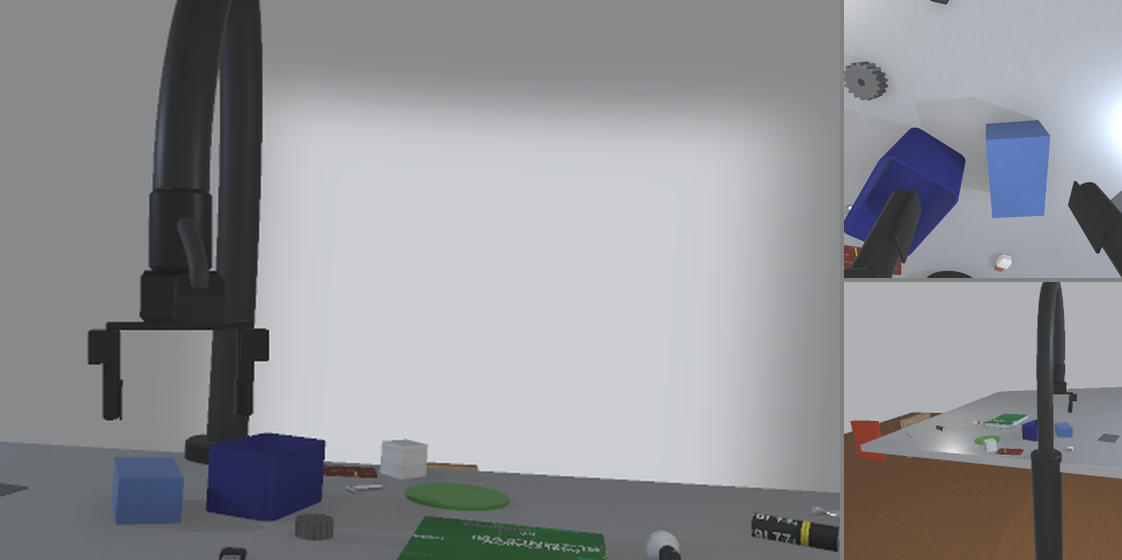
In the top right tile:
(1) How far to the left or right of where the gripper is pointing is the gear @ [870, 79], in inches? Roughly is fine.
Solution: The left/right gap between the gripper fingers and the gear @ [870, 79] measures 4 inches left.
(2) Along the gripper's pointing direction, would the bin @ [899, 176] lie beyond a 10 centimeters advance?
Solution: No
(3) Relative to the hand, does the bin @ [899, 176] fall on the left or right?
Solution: From the hand's current position, the bin @ [899, 176] is to the left.
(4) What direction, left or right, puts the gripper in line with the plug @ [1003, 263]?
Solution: With the gripper as reference, the plug @ [1003, 263] sits to the right.
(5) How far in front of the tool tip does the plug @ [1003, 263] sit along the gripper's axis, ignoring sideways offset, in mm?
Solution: Measured along the approach axis, the fingertips are short of the plug @ [1003, 263] by 72 millimeters.
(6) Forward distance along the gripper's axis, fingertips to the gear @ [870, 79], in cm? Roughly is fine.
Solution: Counting only the direction the gripper points, the gear @ [870, 79] is ahead of the jaw tips by 8 centimeters.
